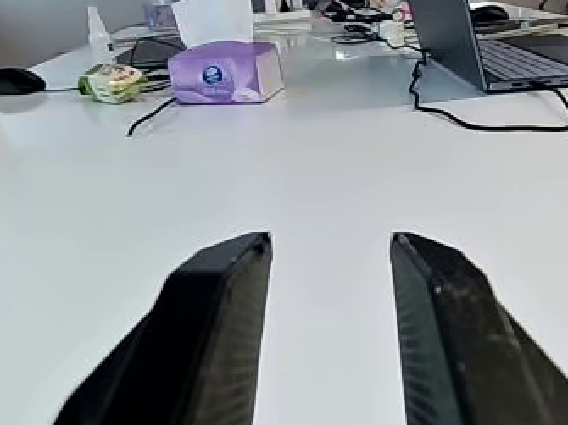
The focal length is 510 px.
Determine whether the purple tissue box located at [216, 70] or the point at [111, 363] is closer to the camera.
The point at [111, 363] is nearer the lens.
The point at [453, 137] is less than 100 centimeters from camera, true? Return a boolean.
True
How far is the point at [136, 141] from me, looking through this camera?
That's 58.8 centimeters.
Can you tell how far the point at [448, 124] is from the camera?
Roughly 51.6 centimeters.
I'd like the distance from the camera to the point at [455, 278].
7.1 centimeters.
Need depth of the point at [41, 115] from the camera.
Maybe 74.4 centimeters.
